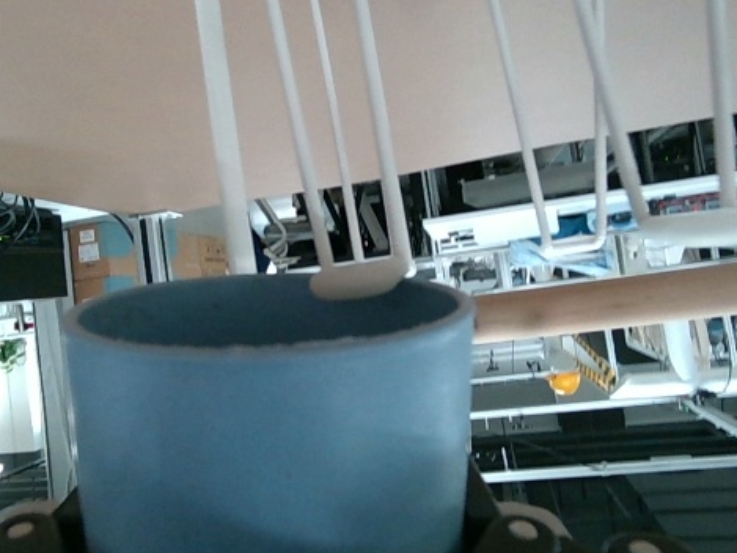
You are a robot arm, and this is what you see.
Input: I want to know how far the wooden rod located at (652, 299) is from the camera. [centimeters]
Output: 16.4
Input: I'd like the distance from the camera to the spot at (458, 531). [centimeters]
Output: 11.1
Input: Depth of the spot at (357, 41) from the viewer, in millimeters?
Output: 381
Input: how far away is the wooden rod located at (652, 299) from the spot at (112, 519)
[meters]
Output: 0.138
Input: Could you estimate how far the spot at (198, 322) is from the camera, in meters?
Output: 0.142
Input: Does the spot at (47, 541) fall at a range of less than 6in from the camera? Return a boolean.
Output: True
